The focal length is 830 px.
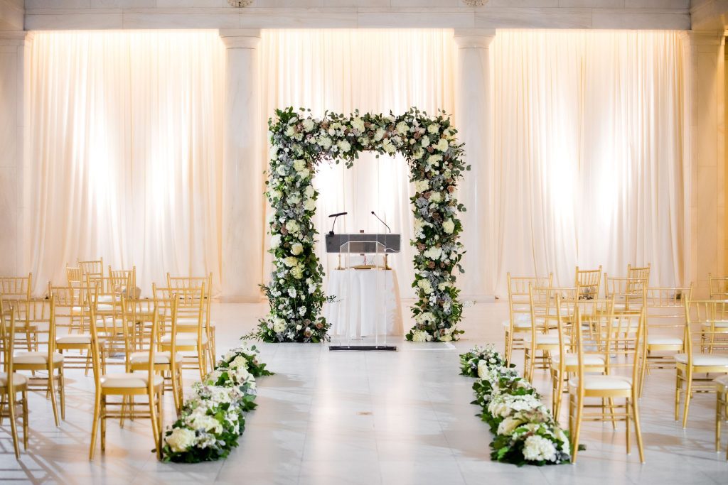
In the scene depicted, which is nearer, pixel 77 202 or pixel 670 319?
pixel 670 319

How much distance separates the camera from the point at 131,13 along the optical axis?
14.9 m

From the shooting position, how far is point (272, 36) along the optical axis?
1619 cm

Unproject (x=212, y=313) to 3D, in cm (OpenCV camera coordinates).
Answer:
(-250, 118, 1382)

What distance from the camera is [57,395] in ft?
24.3

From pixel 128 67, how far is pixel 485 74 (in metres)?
6.86

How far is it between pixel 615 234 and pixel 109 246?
9.79 m

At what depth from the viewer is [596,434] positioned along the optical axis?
618cm

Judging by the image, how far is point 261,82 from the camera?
16.2 meters

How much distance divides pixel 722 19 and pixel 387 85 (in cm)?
609

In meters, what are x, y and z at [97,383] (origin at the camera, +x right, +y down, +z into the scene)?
(-1.77, 0.93, 5.54)

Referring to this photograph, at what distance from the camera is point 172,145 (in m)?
16.2

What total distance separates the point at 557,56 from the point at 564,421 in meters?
11.2

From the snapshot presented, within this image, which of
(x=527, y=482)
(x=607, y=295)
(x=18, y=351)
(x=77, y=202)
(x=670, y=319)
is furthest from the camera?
(x=77, y=202)

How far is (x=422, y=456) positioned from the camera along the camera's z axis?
562cm

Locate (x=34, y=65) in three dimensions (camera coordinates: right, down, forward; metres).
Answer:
(-6.28, -3.37, 15.91)

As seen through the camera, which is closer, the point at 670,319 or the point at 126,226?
the point at 670,319

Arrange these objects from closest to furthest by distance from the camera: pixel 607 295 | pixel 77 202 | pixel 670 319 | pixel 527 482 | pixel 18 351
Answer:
pixel 527 482, pixel 607 295, pixel 18 351, pixel 670 319, pixel 77 202

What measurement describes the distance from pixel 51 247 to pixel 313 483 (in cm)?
1236

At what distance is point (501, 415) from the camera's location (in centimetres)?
609

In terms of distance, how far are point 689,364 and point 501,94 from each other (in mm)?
10710

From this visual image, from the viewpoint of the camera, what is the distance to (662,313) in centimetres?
1358

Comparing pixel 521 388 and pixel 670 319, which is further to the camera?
pixel 670 319
